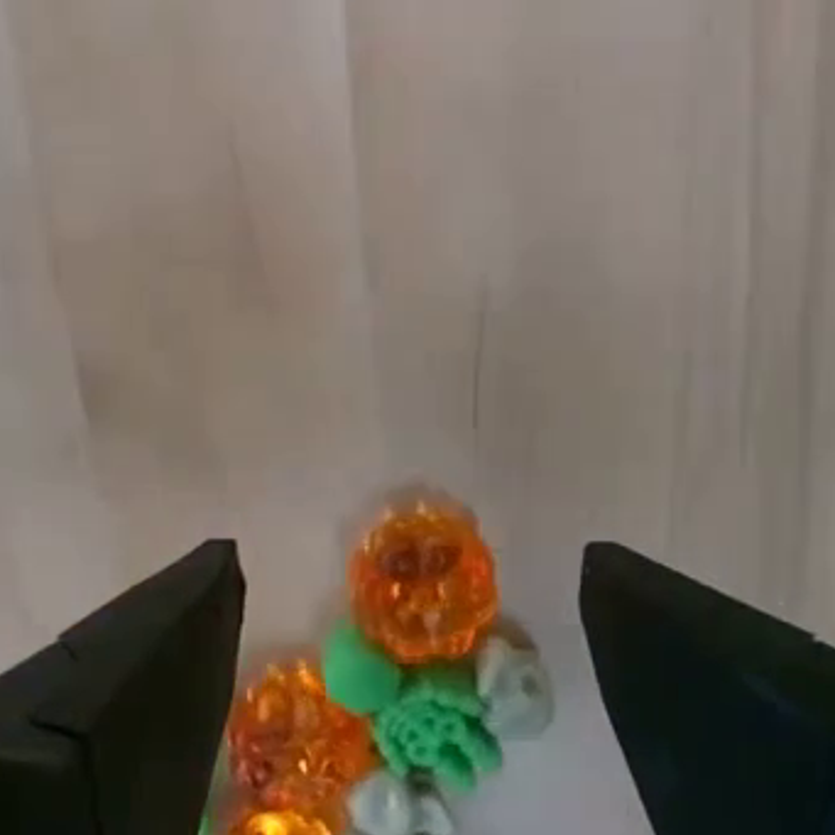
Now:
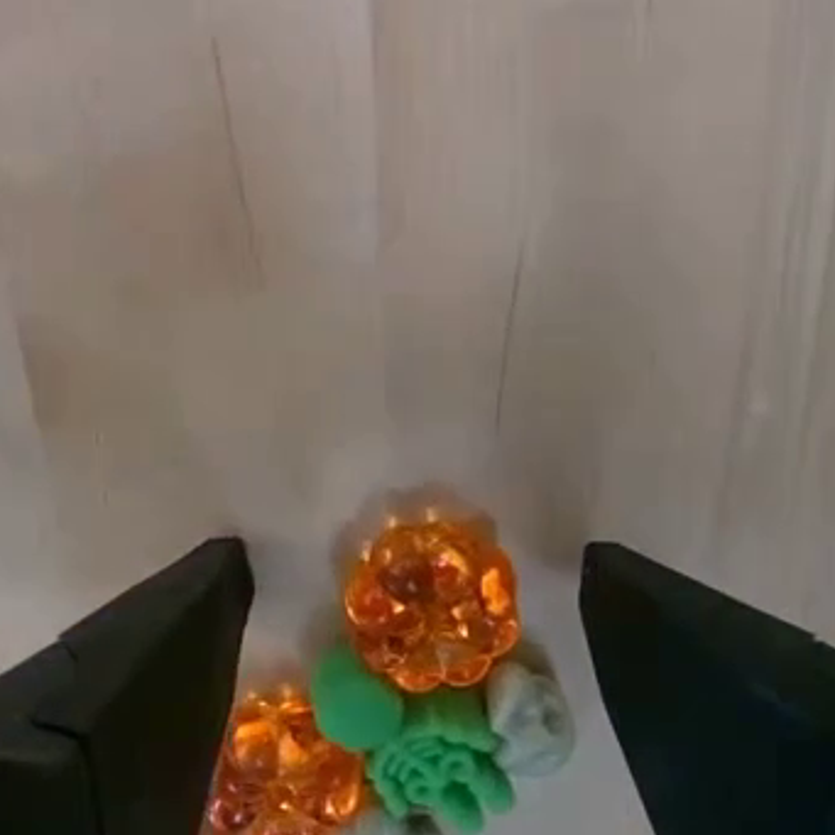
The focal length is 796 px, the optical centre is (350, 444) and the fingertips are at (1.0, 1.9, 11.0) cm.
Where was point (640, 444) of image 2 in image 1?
[599, 445]
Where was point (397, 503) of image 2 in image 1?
[392, 496]
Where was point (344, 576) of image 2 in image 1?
[346, 561]
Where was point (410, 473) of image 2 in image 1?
[400, 471]
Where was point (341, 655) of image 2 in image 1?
[345, 630]
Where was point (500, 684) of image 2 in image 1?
[484, 654]
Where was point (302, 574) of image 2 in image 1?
[311, 560]
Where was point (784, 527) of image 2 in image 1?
[733, 514]
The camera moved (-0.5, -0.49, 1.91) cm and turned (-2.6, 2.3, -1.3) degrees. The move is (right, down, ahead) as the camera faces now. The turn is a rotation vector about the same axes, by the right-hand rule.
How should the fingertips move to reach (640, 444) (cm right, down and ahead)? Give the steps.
In image 1: (599, 445)
Lens distortion: small
With the camera's turn undone = (599, 445) rotated by (2.6, -2.3, 1.3) degrees = (565, 414)
Disparity in x = 565 − 640 = -75 px
Pixels from centre = 565 − 350 = 215 px
Depth = (focal length × move right − pixels from centre × move ahead) / disparity = (796 × (-0.5) − 215 × 1.91) / (-75) = (-398 − 410.65) / (-75) = -808.65 / (-75) = 10.8 cm
Right of the camera = (x − centre x) × depth / focal length = (640 − 350) × 10.8 / 796 = 3.9 cm
Down from the camera = (y − centre y) × depth / focal length = (444 − 444) × 10.8 / 796 = 0.0 cm
Offset = (right, down, depth) − fingertips = (3.9, 0.0, 10.8) − (1.0, 1.9, 11.0) = (2.9, -1.9, -0.2) cm
Between the fingers? no
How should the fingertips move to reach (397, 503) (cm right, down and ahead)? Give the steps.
In image 1: (392, 496)
Lens distortion: small
With the camera's turn undone = (392, 496) rotated by (2.6, -2.3, 1.3) degrees = (359, 460)
Disparity in y = 460 − 503 = -43 px
Pixels from centre = 460 − 444 = 16 px
Depth = (focal length × move down − pixels from centre × move ahead) / disparity = (796 × (-0.49) − 16 × 1.91) / (-43) = (-390.04 − 30.56) / (-43) = -420.6 / (-43) = 9.8 cm
Right of the camera = (x − centre x) × depth / focal length = (397 − 350) × 9.8 / 796 = 0.6 cm
Down from the camera = (y − centre y) × depth / focal length = (503 − 444) × 9.8 / 796 = 0.7 cm
Offset = (right, down, depth) − fingertips = (0.6, 0.7, 9.8) − (1.0, 1.9, 11.0) = (-0.4, -1.2, -1.2) cm
Between the fingers? maybe
